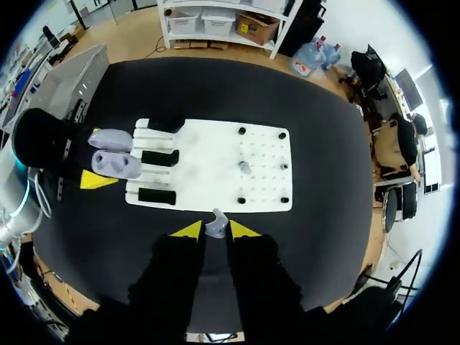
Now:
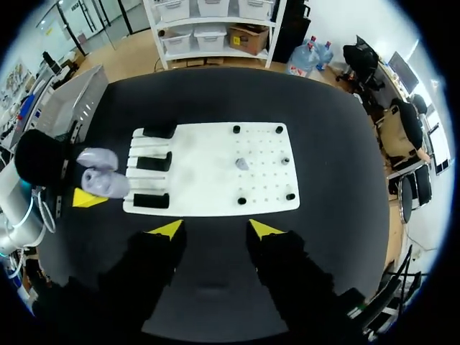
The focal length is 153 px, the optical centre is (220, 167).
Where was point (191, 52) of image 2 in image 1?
[196, 34]
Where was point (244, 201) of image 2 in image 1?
[243, 200]
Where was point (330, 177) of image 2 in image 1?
[321, 185]
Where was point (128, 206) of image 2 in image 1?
[131, 198]
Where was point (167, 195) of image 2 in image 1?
[174, 192]
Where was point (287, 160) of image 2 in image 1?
[286, 166]
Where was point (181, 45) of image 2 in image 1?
[186, 26]
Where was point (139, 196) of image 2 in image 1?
[145, 190]
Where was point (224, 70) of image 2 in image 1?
[231, 64]
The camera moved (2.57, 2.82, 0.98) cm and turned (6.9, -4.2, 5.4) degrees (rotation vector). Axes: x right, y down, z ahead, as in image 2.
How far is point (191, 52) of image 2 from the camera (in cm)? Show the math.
Same point in image 1: (196, 34)
Lens distortion: too large to triangulate
Depth by eye ≈ 120.8 cm
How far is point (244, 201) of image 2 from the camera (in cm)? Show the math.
Same point in image 1: (243, 200)
Lens distortion: small
Corrected for the turn = (243, 200) rotated by (-6.9, 4.2, -5.4) degrees = (260, 218)
Parallax in y = 218 - 201 = 17 px
Pixels from centre = 218 - 167 = 51 px
Depth = (focal length * move down - pixels from centre * move ahead) / parallax = (153 * 2.82 - 51 * 0.98) / 17 = (431.46 - 49.98) / 17 = 381.48 / 17 = 22.4 cm
